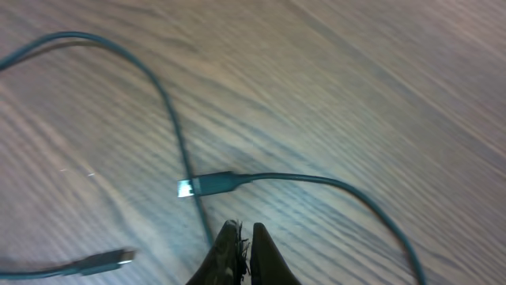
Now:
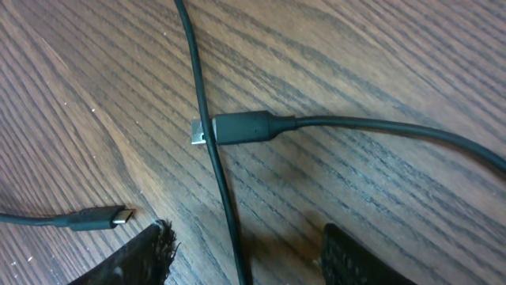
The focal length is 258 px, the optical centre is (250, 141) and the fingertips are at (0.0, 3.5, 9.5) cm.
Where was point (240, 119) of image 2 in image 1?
[215, 178]
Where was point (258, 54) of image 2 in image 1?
[222, 131]
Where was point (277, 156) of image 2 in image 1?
[239, 200]
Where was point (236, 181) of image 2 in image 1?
[212, 221]
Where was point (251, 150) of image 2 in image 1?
[221, 197]
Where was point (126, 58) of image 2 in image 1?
[119, 133]
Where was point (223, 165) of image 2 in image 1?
[203, 211]
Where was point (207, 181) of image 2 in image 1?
[191, 223]
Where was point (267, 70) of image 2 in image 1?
[228, 142]
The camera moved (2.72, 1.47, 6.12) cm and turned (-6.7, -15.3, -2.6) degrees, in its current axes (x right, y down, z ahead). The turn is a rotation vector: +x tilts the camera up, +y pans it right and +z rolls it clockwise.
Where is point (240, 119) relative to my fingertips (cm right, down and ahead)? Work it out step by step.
Same point in image 1: (215, 178)
Lens distortion: small
Corrected for the turn = (215, 178) rotated by (6.7, 15.3, 2.6) degrees = (283, 147)
Disparity in x = 283 - 240 = 43 px
Pixels from centre = 283 - 250 = 33 px
Depth = (focal length * move right - pixels from centre * move ahead) / disparity = (258 * 2.72 - 33 * 6.12) / 43 = (701.76 - 201.96) / 43 = 499.8 / 43 = 11.6 cm
Right of the camera = (x - centre x) * depth / focal length = (240 - 250) * 11.6 / 258 = -0.4 cm
Down from the camera = (y - centre y) * depth / focal length = (119 - 141) * 11.6 / 258 = -1.0 cm
From the fingertips = (right, down, depth) - fingertips = (-0.4, -1.0, 11.6) - (0.0, 3.5, 9.5) = (-0.4, -4.5, 2.1) cm
Between the fingers? no
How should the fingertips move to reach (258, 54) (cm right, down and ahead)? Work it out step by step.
Same point in image 1: (222, 131)
Lens distortion: small
Corrected for the turn = (222, 131) rotated by (6.7, 15.3, 2.6) degrees = (293, 100)
Disparity in y = 100 - 54 = 46 px
Pixels from centre = 100 - 141 = -41 px
Depth = (focal length * move down - pixels from centre * move ahead) / disparity = (258 * 1.47 - (-41) * 6.12) / 46 = (379.26 - (-250.92)) / 46 = 630.18 / 46 = 13.7 cm
Right of the camera = (x - centre x) * depth / focal length = (258 - 250) * 13.7 / 258 = 0.4 cm
Down from the camera = (y - centre y) * depth / focal length = (54 - 141) * 13.7 / 258 = -4.6 cm
From the fingertips = (right, down, depth) - fingertips = (0.4, -4.6, 13.7) - (0.0, 3.5, 9.5) = (0.4, -8.1, 4.2) cm
Between the fingers? no
